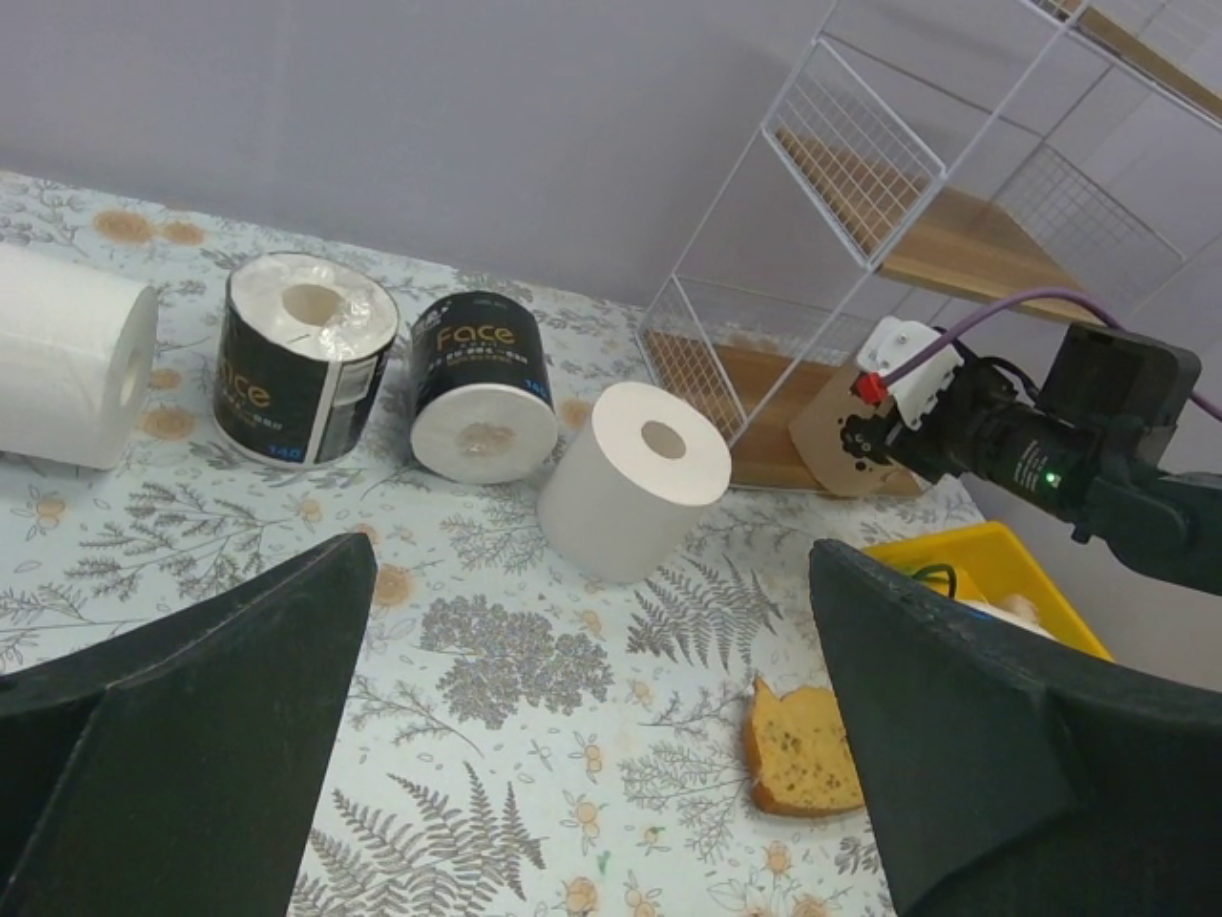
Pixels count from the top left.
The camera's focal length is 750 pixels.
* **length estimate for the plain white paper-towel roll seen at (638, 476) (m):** 0.143
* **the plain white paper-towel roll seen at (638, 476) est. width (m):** 0.100
